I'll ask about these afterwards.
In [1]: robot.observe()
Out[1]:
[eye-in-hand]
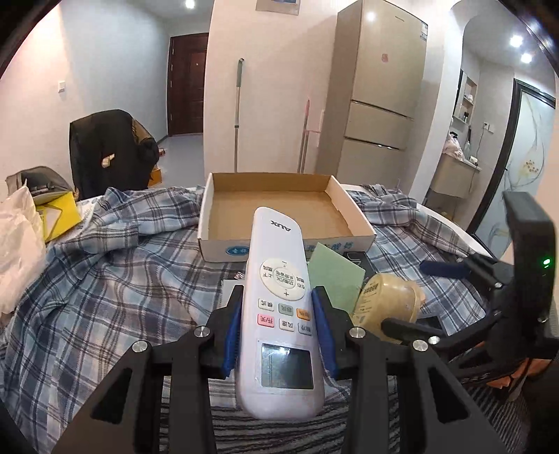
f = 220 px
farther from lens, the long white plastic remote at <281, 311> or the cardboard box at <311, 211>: The cardboard box
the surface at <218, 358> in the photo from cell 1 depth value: 0.066 m
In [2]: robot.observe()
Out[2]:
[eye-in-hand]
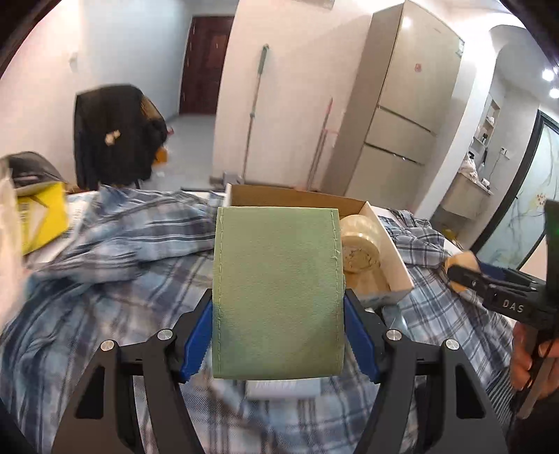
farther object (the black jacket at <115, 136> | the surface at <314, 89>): The surface at <314, 89>
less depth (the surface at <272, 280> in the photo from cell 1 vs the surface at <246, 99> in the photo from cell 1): The surface at <272, 280> in the photo from cell 1
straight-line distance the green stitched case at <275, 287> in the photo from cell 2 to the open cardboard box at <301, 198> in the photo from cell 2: 0.252 m
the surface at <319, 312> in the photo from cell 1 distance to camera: 0.097 m
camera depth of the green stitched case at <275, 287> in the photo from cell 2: 0.106 m
